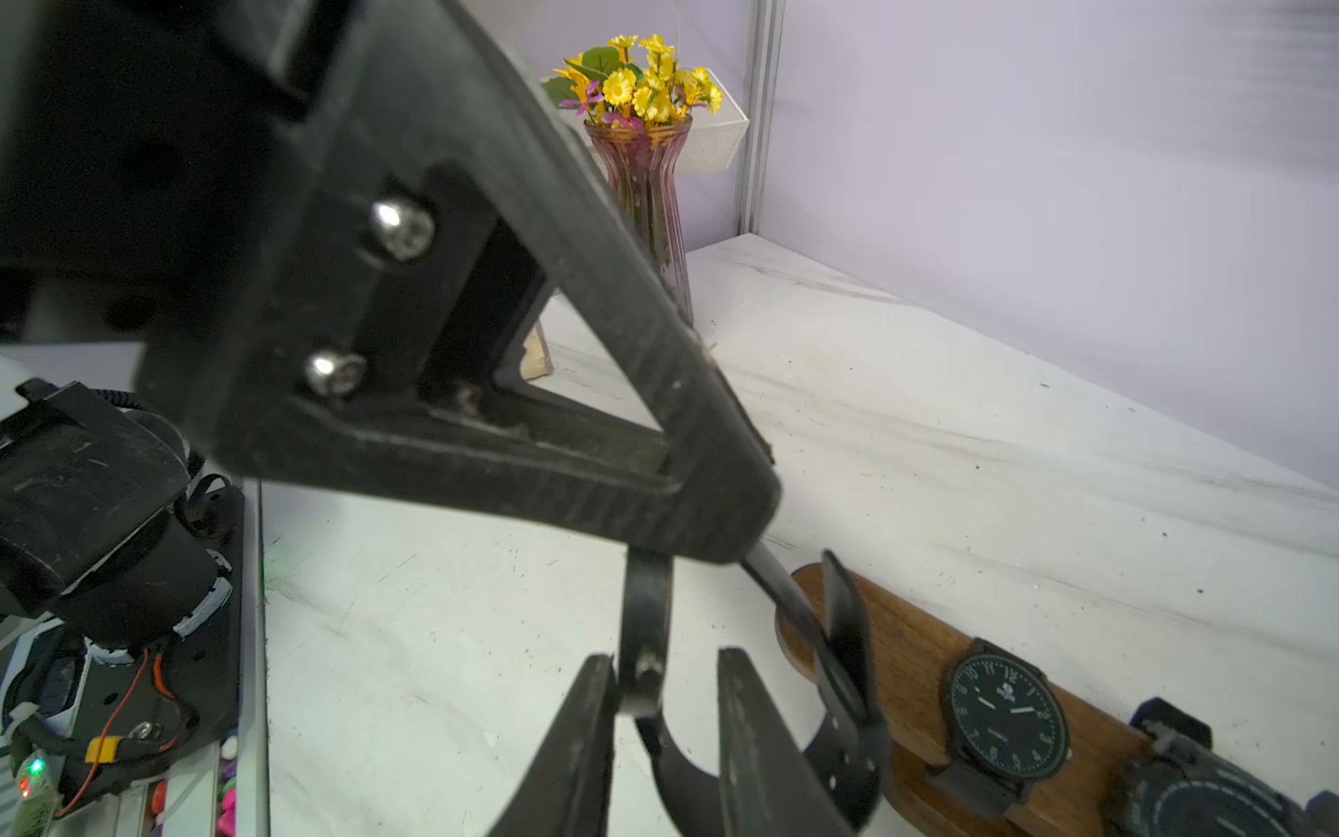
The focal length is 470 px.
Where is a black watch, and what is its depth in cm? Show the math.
Location: (1001, 707)
Endpoints: (958, 800), (1035, 667)
Span in the image = √((1035 - 958)² + (800 - 667)²) = 154 px
Real span ≈ 5.6 cm
Distance from the camera = focal length · real span / span in the image = 470 · 5.6 / 154 = 17.1 cm
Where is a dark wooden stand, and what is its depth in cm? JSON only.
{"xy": [918, 643], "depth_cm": 20.4}
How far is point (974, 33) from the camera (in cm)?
48.6
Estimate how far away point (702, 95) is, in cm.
41.5
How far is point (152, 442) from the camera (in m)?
0.253
